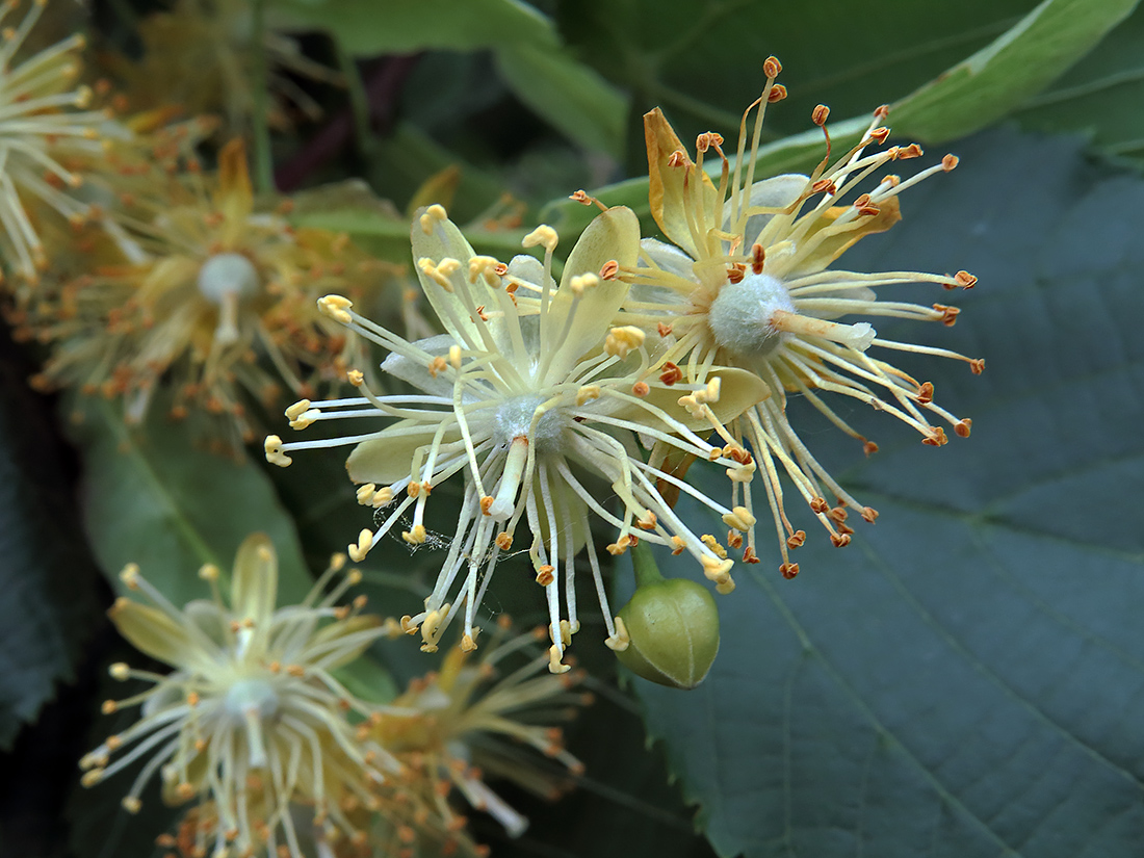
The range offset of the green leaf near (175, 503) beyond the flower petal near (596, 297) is 3 centimetres.
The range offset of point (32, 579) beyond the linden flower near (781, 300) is 3 centimetres.
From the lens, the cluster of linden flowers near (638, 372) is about 6 centimetres away.
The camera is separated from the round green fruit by 6 centimetres.
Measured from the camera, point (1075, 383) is 7 centimetres away.
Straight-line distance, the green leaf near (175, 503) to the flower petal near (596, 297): 4 centimetres.
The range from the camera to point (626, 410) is 6 centimetres.
